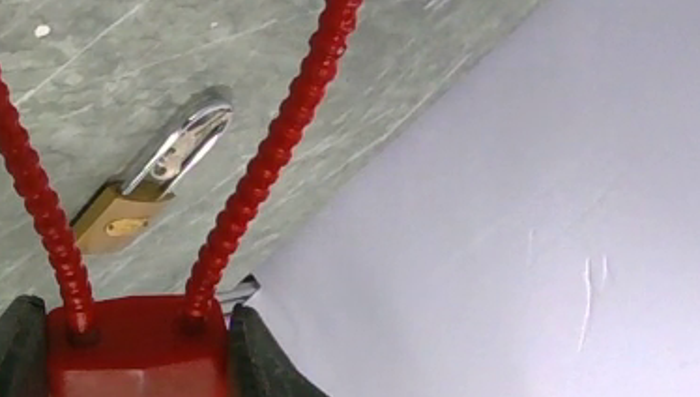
The image puts the spot at (212, 343) at a depth of 141 mm.
The image puts the spot at (19, 223) at a depth of 387 mm.
The image puts the spot at (96, 137) at a depth of 373 mm.
The image puts the spot at (199, 75) at a depth of 396 mm.
The image puts the spot at (444, 109) at a depth of 789 mm.
The image puts the spot at (180, 382) at a depth of 139 mm.
